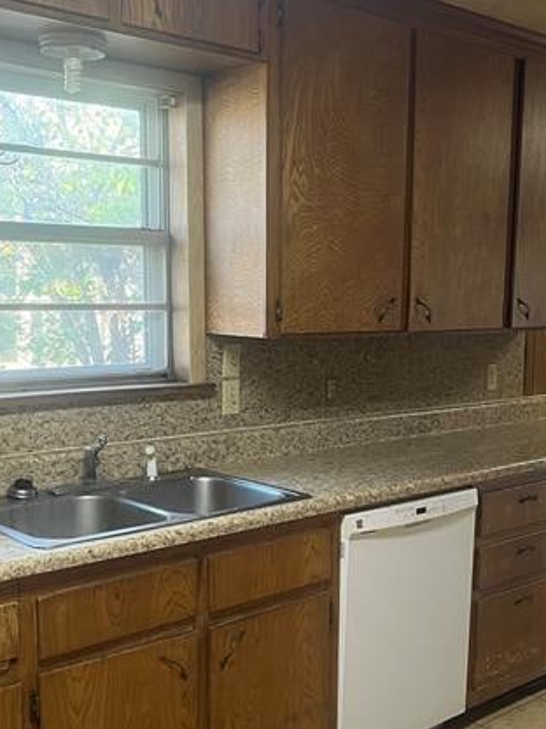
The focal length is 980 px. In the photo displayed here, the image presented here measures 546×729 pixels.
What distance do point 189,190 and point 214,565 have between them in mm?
1203

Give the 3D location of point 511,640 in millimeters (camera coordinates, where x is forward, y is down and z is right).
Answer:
(3223, 939, 814)

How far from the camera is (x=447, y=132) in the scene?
3.28 meters

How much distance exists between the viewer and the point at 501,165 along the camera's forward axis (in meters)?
3.48

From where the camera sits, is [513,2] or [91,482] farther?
[513,2]

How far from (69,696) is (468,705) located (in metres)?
1.49

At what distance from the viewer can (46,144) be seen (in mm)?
2806

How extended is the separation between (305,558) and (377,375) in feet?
3.70

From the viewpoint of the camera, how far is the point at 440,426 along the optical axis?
3.73 meters

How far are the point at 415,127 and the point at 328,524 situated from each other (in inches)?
53.5

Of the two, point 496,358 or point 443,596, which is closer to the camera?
point 443,596

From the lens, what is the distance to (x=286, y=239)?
2.86m

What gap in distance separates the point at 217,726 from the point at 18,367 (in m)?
1.13

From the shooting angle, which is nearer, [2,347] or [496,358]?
[2,347]

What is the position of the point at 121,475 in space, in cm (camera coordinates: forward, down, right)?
(282, 32, -43)

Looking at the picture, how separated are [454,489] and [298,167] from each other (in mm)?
1061

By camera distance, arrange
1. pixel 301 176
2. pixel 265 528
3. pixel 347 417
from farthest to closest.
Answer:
pixel 347 417 > pixel 301 176 > pixel 265 528

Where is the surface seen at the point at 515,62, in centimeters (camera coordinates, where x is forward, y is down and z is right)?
(352, -107, 87)

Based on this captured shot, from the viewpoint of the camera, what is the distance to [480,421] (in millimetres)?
3895

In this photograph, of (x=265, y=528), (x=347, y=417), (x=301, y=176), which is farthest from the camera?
(x=347, y=417)

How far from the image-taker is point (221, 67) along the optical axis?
2878mm

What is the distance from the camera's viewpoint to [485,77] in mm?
3399

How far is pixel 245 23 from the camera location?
2730mm
